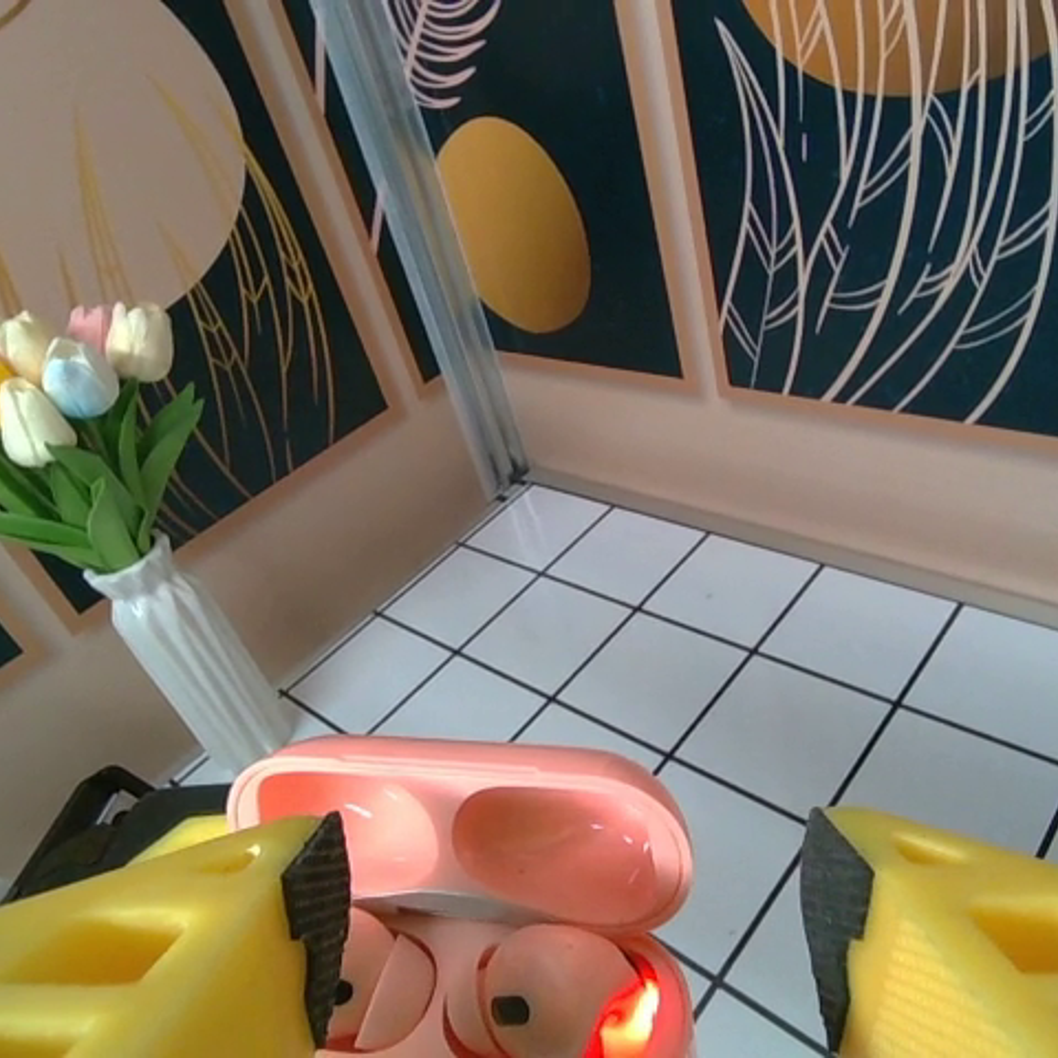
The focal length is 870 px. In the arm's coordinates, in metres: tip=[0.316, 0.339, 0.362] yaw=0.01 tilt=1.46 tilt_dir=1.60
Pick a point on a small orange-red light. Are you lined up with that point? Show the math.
Small orange-red light: at (627, 1019)
Where the gripper would land, going straight down: (615, 964)
Offset right in the image ≈ 0.000 m
Offset up in the image ≈ -0.005 m
Image right, in the arm's axes = (cos(yaw), sin(yaw)) = (cos(0.01), sin(0.01)) = (1.000, 0.010)
Image up, in the arm's axes = (-sin(yaw), cos(yaw)) = (-0.010, 1.000)
Move = offset right × image right + offset up × image up = 0.000 × (1.000, 0.010) + (-0.005) × (-0.010, 1.000) = (0.000, -0.005) m
Target = tip + move = (0.316, 0.339) + (0.000, -0.005) = (0.316, 0.334) m
Length of the move = √(0.000² + (-0.005)²) = 0.005 m
Lined up (within 0.02 m)? 0.005 < 0.02, so yes
